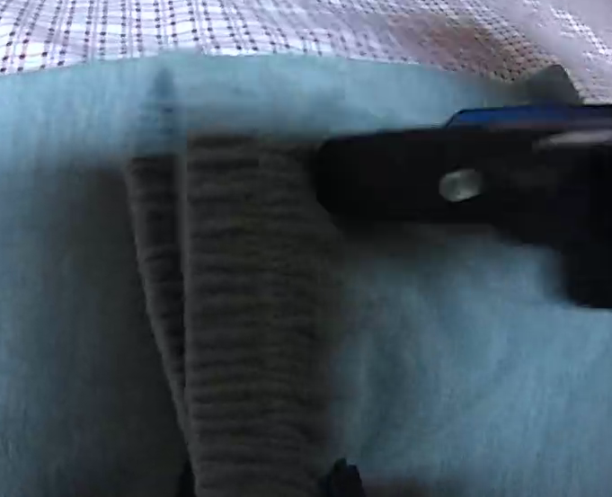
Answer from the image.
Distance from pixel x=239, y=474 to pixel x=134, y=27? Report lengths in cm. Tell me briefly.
Measured point to point, pixel x=134, y=27 and pixel x=239, y=474 are 16.7 centimetres apart.
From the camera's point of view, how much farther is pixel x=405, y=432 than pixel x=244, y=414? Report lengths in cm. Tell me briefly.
Pixel x=405, y=432 is more remote from the camera than pixel x=244, y=414 by 2.4 centimetres.
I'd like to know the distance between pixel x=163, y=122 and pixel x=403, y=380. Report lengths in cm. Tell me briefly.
The Euclidean distance from pixel x=163, y=122 to pixel x=403, y=380 measures 9.2 centimetres.
